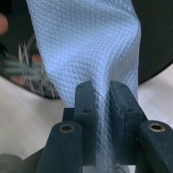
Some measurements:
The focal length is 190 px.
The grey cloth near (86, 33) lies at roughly 0.114 m from the camera.
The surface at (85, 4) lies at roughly 0.104 m from the camera.
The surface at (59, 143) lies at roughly 0.061 m from the camera.
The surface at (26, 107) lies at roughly 0.228 m from the camera.
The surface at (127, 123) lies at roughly 0.074 m from the camera.
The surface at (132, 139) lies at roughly 0.075 m from the camera.
